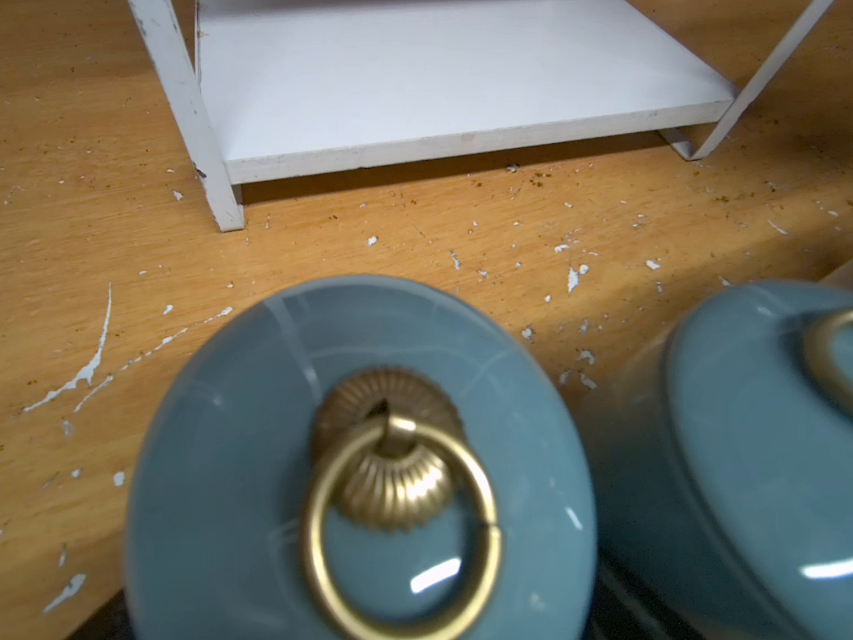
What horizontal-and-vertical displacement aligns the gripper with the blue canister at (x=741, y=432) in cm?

right: 6.1; up: 4.5

